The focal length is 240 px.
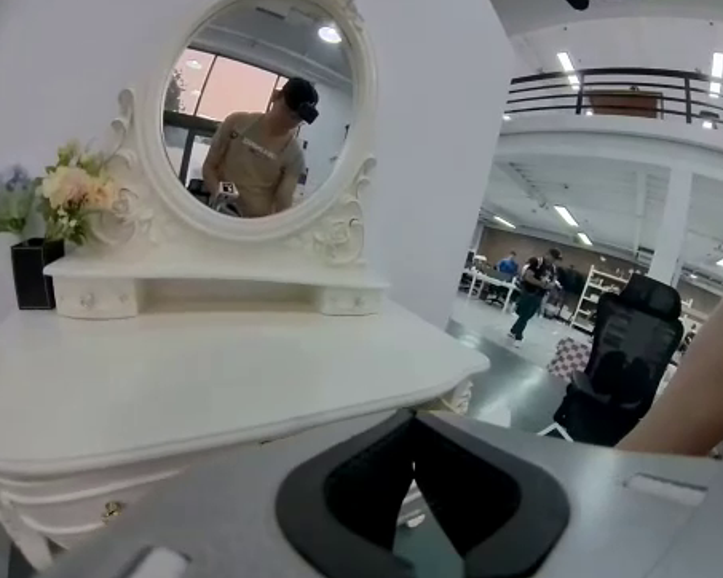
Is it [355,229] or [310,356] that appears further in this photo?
[355,229]

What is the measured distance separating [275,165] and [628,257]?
6.759 meters

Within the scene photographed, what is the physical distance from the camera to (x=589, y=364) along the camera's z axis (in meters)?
0.872

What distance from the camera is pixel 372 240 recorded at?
0.752m

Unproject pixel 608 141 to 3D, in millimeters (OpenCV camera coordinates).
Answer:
(2441, -1589, 1427)

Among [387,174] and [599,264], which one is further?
[599,264]

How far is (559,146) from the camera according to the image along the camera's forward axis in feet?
6.381

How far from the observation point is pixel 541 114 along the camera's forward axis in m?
2.044

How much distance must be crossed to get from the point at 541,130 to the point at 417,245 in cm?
285.1

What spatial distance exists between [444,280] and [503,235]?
520.1 cm

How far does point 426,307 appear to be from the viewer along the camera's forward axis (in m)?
1.000

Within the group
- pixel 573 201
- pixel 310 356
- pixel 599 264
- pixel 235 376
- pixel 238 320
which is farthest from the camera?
pixel 599 264

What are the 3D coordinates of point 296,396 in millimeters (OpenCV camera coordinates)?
(-92, 144, 314)

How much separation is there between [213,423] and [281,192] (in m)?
0.503

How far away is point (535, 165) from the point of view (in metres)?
2.609

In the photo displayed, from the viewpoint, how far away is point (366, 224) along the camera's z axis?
0.718 meters

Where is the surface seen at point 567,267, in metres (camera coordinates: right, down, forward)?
(4.980, -0.559, 4.539)

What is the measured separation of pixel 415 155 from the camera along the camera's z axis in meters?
0.722

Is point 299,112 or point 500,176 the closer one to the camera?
point 299,112

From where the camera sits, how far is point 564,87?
6.098ft

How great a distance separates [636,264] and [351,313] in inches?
260.41

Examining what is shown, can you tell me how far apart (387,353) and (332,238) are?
0.348m

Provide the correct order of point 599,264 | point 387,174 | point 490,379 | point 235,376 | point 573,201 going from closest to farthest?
1. point 235,376
2. point 387,174
3. point 490,379
4. point 573,201
5. point 599,264
